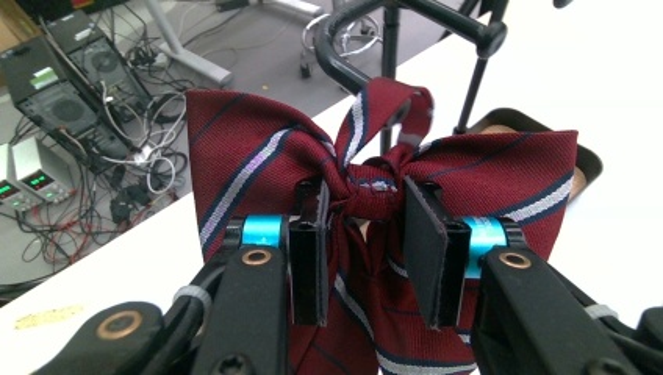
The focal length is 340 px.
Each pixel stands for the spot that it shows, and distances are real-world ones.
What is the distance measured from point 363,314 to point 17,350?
0.343 meters

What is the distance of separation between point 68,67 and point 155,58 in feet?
1.758

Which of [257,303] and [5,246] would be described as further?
[5,246]

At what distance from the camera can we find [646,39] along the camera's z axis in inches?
14.72

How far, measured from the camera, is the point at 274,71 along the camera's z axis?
1.488m

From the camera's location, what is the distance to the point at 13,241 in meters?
1.192

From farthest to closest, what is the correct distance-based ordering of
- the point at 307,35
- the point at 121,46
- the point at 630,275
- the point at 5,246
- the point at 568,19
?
the point at 121,46, the point at 307,35, the point at 5,246, the point at 568,19, the point at 630,275

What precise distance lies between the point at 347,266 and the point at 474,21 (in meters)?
0.096

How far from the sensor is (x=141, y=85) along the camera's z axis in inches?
54.77

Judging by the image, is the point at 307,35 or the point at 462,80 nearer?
the point at 462,80

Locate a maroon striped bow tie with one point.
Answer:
[258, 157]

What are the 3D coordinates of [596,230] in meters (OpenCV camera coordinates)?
(0.206, 0.034, 0.262)

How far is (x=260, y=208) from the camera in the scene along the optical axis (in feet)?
0.315

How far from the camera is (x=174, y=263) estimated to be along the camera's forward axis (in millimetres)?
309

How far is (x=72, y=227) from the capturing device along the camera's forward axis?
1.181 meters

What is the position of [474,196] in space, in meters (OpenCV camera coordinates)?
(0.038, 0.002, 0.091)

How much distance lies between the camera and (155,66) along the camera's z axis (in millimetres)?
1615

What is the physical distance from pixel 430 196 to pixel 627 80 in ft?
1.291
